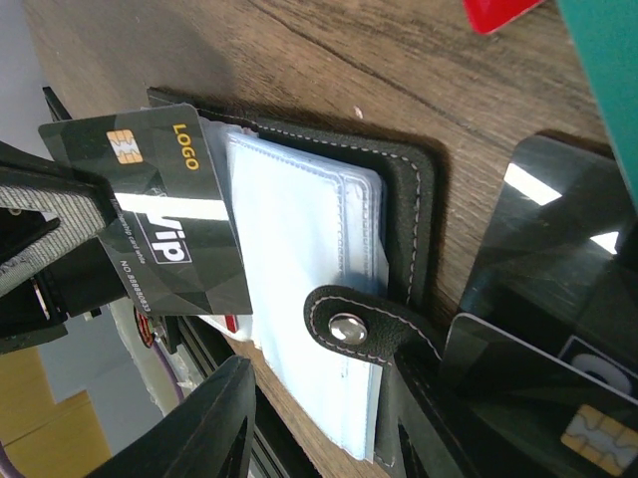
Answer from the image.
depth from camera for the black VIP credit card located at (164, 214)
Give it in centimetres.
13.7
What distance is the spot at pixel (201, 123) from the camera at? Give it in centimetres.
13.1
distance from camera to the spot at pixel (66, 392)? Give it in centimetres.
324.2
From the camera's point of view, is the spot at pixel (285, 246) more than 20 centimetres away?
nope
